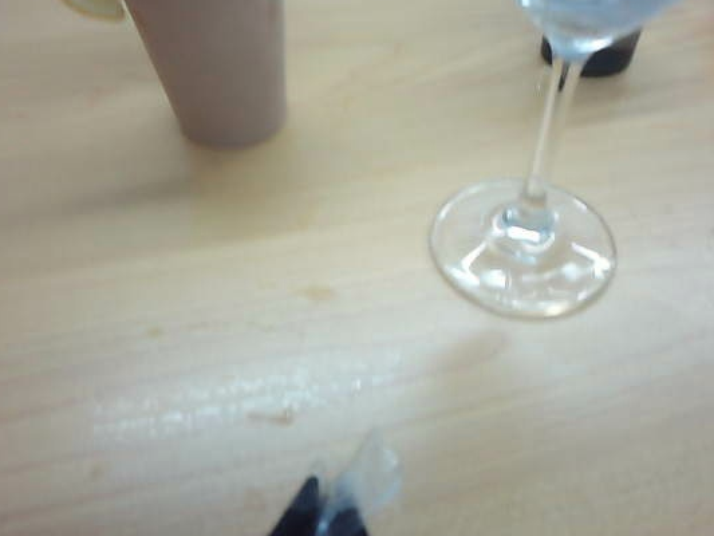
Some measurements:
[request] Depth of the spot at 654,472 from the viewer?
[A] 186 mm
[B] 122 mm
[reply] A
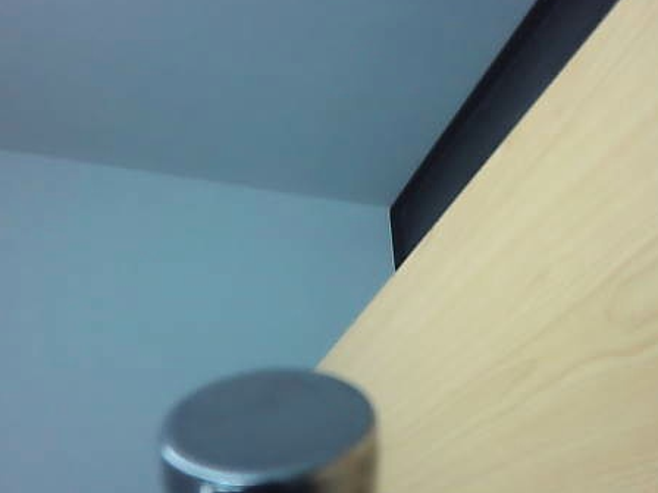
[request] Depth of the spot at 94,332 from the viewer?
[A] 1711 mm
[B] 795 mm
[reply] A
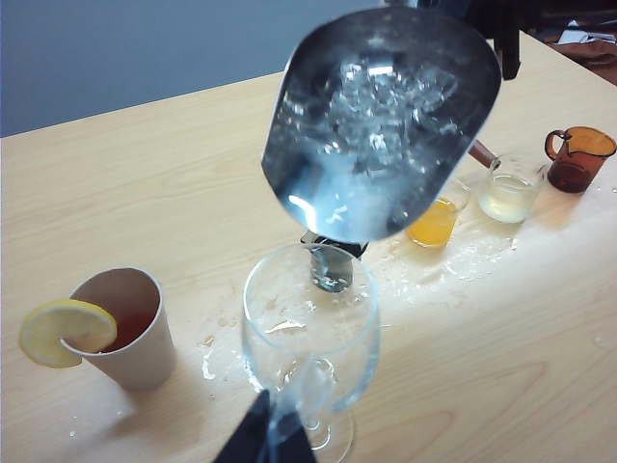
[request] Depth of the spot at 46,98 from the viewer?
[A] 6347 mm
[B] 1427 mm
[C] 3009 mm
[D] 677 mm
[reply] B
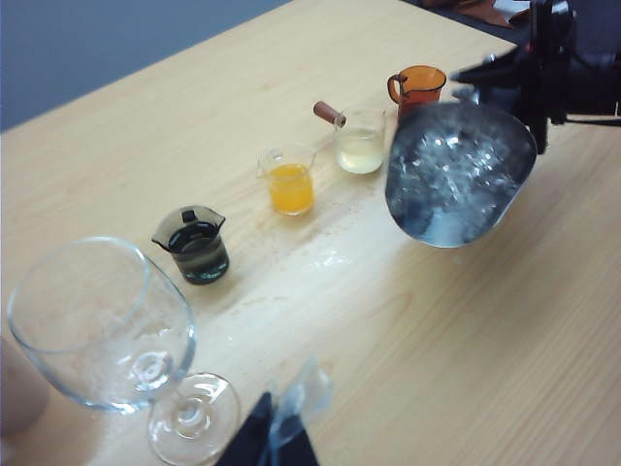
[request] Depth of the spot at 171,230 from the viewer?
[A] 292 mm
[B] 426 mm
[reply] B
